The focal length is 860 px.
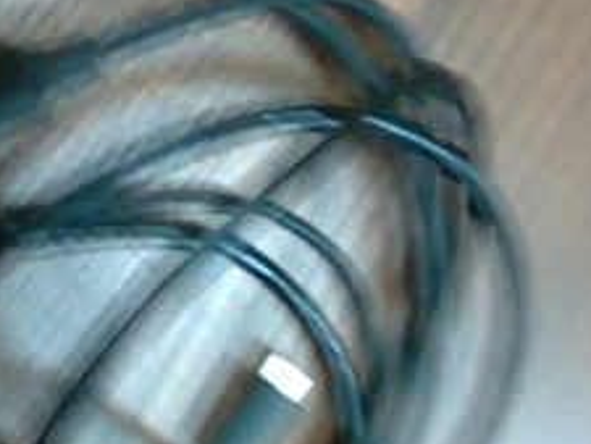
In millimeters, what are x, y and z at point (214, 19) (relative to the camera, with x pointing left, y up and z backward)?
(15, 37, -158)

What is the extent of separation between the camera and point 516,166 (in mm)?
214

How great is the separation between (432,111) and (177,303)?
0.069 metres

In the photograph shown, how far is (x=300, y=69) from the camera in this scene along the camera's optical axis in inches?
6.79

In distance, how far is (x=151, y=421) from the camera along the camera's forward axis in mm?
179

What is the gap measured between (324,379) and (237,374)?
0.080ft

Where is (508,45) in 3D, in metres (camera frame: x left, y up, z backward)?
(-0.045, 0.038, -0.200)

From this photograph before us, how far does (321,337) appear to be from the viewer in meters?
0.197

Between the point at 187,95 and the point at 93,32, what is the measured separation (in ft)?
0.073

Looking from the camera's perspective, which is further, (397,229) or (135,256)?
(397,229)

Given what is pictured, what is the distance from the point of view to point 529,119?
0.693 ft

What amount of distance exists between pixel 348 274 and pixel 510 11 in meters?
0.066

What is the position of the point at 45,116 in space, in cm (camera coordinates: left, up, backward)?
(4.4, 1.8, -14.6)

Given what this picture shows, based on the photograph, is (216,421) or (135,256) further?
(216,421)

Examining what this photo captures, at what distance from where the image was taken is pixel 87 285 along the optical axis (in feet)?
0.527

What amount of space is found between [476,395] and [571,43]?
0.091 metres

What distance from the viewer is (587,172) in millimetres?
228

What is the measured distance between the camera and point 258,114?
0.170m

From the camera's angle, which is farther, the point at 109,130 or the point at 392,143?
the point at 392,143

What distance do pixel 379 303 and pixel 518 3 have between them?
72 millimetres

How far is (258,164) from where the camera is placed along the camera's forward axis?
0.570 ft
